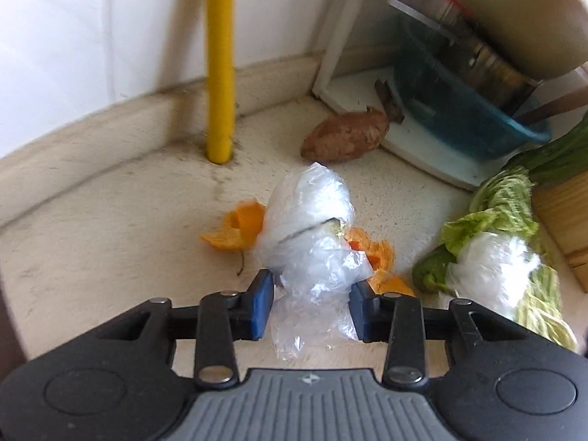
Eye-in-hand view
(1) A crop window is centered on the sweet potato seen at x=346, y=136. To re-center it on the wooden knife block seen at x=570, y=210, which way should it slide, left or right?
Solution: Right
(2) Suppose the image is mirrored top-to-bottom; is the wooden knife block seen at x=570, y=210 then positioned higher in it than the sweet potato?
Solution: Yes
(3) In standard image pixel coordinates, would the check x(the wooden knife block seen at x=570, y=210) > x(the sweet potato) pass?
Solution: Yes
